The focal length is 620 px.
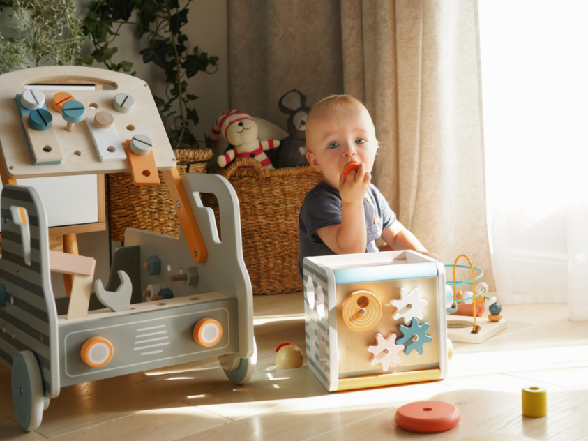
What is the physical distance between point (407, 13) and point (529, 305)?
833mm

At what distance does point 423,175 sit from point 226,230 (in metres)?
0.80

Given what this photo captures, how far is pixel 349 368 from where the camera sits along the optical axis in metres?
1.01

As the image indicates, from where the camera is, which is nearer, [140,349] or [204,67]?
[140,349]

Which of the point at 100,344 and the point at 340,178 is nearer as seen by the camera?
the point at 100,344

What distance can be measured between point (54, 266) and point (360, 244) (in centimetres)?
58

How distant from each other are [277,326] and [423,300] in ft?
1.76

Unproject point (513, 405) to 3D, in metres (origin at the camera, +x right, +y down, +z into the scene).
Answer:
(0.33, 0.28, 0.94)

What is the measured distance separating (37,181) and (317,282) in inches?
31.5

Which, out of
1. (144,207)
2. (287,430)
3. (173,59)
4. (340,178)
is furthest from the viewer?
(173,59)

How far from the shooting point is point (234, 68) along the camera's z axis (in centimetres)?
224

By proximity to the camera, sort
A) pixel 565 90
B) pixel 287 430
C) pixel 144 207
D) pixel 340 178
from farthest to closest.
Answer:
pixel 144 207 → pixel 565 90 → pixel 340 178 → pixel 287 430

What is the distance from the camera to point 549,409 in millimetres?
909

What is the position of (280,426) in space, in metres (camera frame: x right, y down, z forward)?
(-0.02, 0.30, 0.90)

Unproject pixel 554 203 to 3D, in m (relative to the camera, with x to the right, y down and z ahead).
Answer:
(0.65, -0.04, 1.54)

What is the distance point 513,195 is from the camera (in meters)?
1.59

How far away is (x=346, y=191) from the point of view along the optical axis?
3.88ft

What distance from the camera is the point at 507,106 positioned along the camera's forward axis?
156 cm

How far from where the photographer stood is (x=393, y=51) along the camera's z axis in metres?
1.73

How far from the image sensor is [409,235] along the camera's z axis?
58.5 inches

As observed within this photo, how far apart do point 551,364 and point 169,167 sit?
2.59ft

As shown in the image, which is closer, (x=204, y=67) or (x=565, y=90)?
(x=565, y=90)

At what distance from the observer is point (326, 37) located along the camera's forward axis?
2.01 metres
